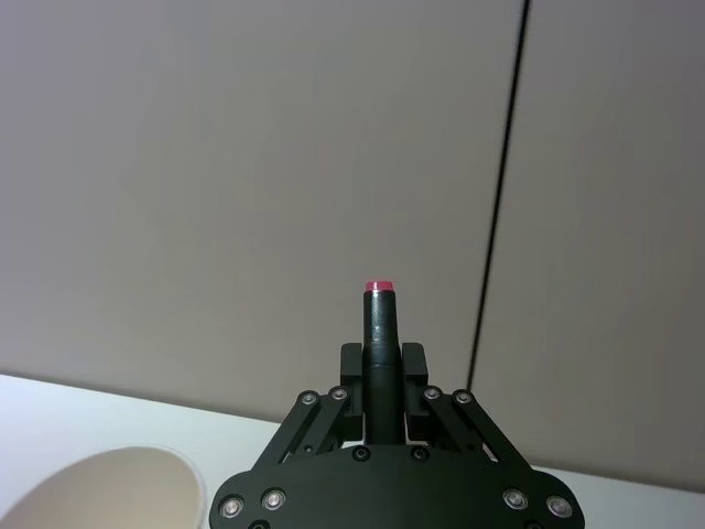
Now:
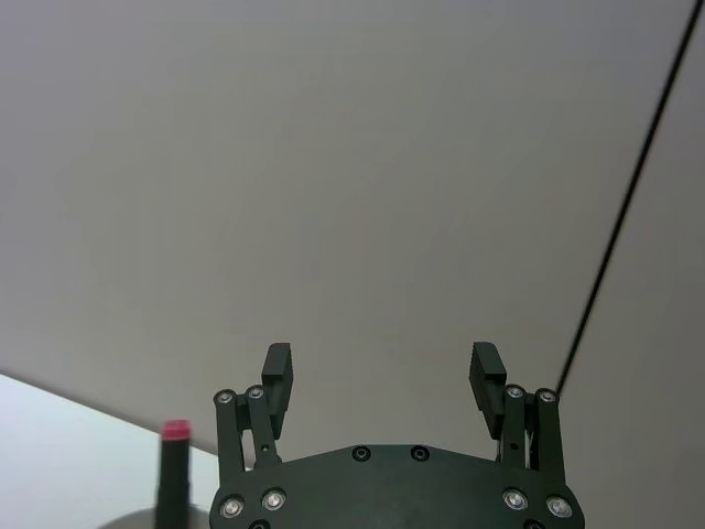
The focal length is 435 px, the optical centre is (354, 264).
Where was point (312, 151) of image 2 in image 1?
[215, 98]
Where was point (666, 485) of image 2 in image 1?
[591, 359]
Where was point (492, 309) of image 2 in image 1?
[411, 223]
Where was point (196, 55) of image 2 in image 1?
[83, 18]
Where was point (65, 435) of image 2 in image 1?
[45, 413]
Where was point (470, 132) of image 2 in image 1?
[358, 54]
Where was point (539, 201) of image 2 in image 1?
[433, 111]
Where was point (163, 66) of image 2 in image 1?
[53, 34]
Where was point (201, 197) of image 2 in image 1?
[122, 163]
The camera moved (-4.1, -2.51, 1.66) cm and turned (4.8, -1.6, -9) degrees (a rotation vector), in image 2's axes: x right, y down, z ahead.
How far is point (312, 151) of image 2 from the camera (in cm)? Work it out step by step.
In image 1: (215, 98)
Lens distortion: small
Corrected for the turn = (215, 98) rotated by (-4.8, 1.6, 9) degrees = (256, 122)
Disparity in x = 256 - 312 = -56 px
Pixels from centre = 256 - 354 = -98 px
Depth = (focal length * move right - pixels from centre * move ahead) / disparity = (435 * (-4.1) - (-98) * 1.66) / (-56) = (-1783.5 - (-162.68)) / (-56) = -1620.82 / (-56) = 28.9 cm
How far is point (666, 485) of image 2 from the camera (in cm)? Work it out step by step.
In image 1: (591, 359)
Lens distortion: small
Corrected for the turn = (591, 359) rotated by (-4.8, 1.6, 9) degrees = (592, 438)
Disparity in x = 592 - 666 = -74 px
Pixels from centre = 592 - 354 = 238 px
Depth = (focal length * move right - pixels from centre * move ahead) / disparity = (435 * (-4.1) - 238 * 1.66) / (-74) = (-1783.5 - 395.08) / (-74) = -2178.58 / (-74) = 29.4 cm
